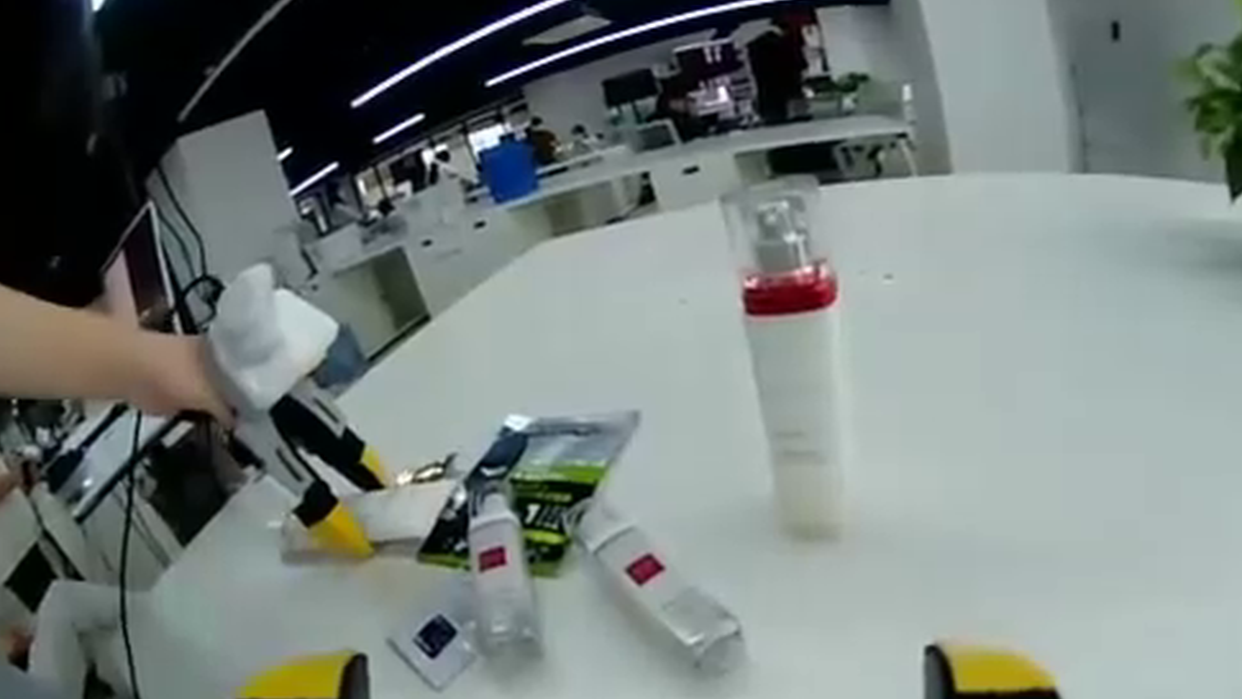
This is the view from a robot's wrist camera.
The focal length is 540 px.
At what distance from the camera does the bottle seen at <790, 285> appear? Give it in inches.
The bottle seen at <790, 285> sits about 7.6 in away.
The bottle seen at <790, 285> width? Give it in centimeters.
My estimate is 3.5 cm.
